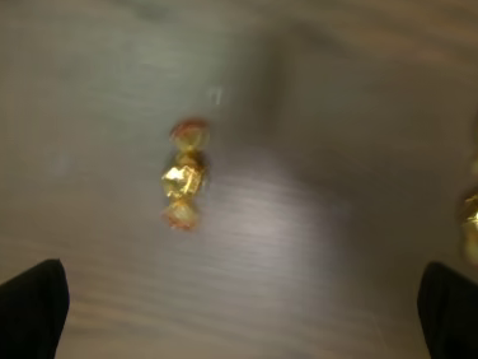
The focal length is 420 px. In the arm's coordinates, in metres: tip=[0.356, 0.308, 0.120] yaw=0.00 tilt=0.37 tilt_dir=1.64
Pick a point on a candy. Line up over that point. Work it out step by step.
Candy: at (183, 173)
Going straight down, the gripper lands at: (257, 157)
Error right in the image ≈ -0.039 m
Error up in the image ≈ -0.008 m
Image right, in the arm's axes = (cos(yaw), sin(yaw)) = (cos(0.00), sin(0.00)) = (1.000, 0.000)
Image up, in the arm's axes = (-sin(yaw), cos(yaw)) = (0.000, 1.000)
Move = error right × image right + error up × image up = -0.039 × (1.000, 0.000) + (-0.008) × (0.000, 1.000) = (-0.039, -0.008) m
New position = tip + move = (0.356, 0.308) + (-0.039, -0.008) = (0.317, 0.300) m
Length of the move = √((-0.039)² + (-0.008)²) = 0.040 m
Lined up before moving (within 0.02 m)? 0.040 ≥ 0.02, so no
